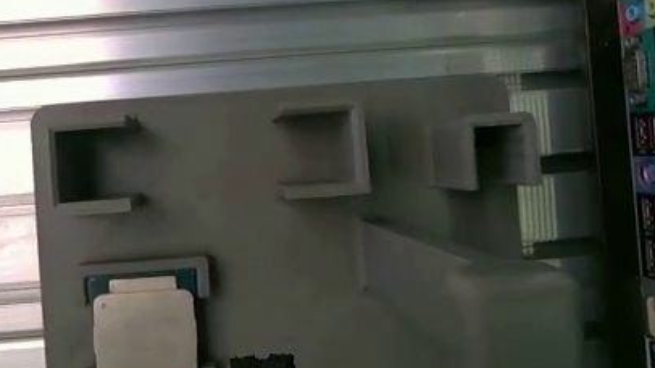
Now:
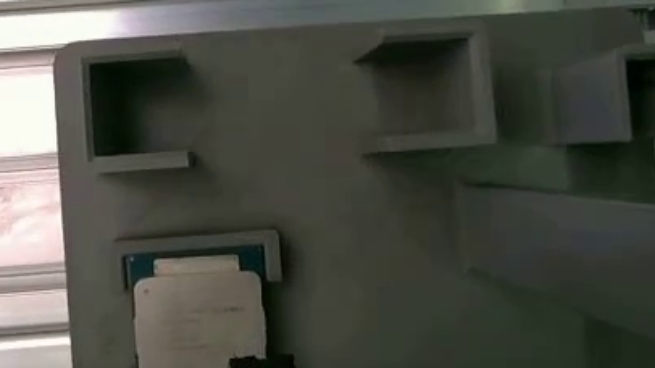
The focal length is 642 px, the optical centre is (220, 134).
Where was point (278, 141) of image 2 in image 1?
[211, 184]
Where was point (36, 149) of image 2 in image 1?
[17, 190]
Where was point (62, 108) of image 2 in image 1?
[38, 158]
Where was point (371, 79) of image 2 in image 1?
[285, 134]
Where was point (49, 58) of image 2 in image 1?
[28, 116]
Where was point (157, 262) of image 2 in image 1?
[112, 282]
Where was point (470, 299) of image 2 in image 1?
[366, 311]
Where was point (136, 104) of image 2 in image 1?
[97, 154]
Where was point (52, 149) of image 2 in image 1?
[30, 190]
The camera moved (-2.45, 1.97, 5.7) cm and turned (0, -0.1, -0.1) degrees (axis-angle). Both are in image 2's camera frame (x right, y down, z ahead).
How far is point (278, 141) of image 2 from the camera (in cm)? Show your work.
Same point in image 1: (211, 184)
Lens distortion: small
Without the rotation = (211, 184) rotated by (0, 0.1, 0.1) degrees = (212, 184)
Shift in x = 212 - 278 = -66 px
Pixels from centre = 212 - 220 = -8 px
Depth = (focal length * move right - pixels from centre * move ahead) / shift = (642 * (-2.45) - (-8) * 5.7) / (-66) = (-1572.9 - (-45.6)) / (-66) = -1527.3 / (-66) = 23.1 cm
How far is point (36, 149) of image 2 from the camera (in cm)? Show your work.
Same point in image 1: (17, 190)
Lens distortion: small
Without the rotation = (17, 190) rotated by (0, 0.1, 0.1) degrees = (18, 190)
Shift in y = 190 - 149 = 41 px
Pixels from centre = 190 - 134 = 56 px
Depth = (focal length * move down - pixels from centre * move ahead) / shift = (642 * 1.97 - 56 * 5.7) / 41 = (1264.74 - 319.2) / 41 = 945.54 / 41 = 23.1 cm
